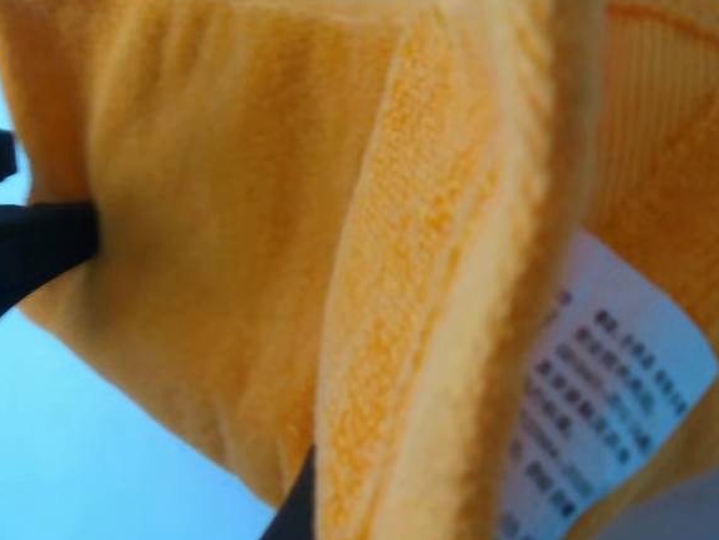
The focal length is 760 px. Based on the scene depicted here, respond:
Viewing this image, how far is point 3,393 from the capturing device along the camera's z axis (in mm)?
378

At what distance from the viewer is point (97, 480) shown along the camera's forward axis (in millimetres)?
324

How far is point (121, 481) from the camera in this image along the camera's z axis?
31.1 centimetres

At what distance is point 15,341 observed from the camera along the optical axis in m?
0.36

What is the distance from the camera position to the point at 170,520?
0.29m
